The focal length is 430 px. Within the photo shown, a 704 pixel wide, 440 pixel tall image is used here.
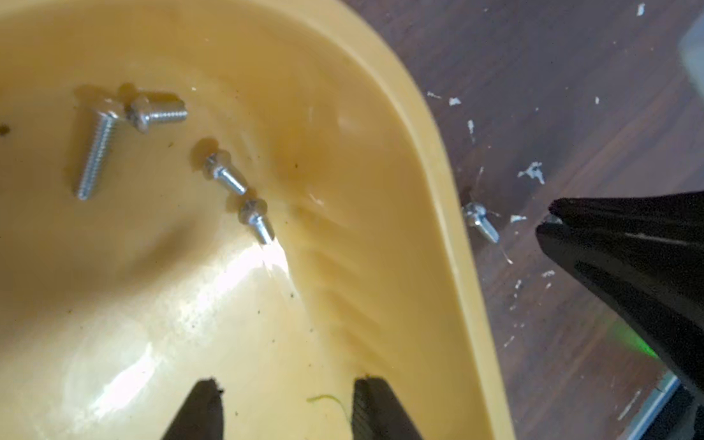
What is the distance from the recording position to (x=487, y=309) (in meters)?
0.20

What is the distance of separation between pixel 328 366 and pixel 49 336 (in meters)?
0.09

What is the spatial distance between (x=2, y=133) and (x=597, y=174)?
23.9 centimetres

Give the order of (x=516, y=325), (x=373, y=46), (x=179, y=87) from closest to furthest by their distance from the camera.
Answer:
(x=373, y=46)
(x=179, y=87)
(x=516, y=325)

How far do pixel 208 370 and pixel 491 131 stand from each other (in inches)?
5.20

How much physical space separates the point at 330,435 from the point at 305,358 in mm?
35

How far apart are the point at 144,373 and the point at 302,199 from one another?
0.07m

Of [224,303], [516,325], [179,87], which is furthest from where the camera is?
[516,325]

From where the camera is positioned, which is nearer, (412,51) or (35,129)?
(35,129)

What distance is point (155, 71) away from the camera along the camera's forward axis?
99 mm

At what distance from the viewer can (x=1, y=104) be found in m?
0.08

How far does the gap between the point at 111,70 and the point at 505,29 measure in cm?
14.1

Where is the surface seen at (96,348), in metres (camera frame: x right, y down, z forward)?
(-0.070, 0.033, 0.113)

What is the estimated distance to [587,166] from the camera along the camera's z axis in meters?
0.22

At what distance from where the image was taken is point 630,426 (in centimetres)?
31.7

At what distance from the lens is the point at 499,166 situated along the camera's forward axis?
186 millimetres

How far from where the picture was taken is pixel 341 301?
5.73 inches

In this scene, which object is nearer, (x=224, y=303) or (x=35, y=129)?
(x=35, y=129)

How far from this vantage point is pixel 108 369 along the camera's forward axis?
11.6cm

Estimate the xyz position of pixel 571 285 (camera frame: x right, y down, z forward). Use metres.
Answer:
(0.105, 0.028, 0.238)

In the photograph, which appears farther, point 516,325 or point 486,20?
point 516,325

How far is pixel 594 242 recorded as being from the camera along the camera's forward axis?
154mm

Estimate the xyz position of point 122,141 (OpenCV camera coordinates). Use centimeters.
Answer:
(-6.0, -1.9, 10.2)
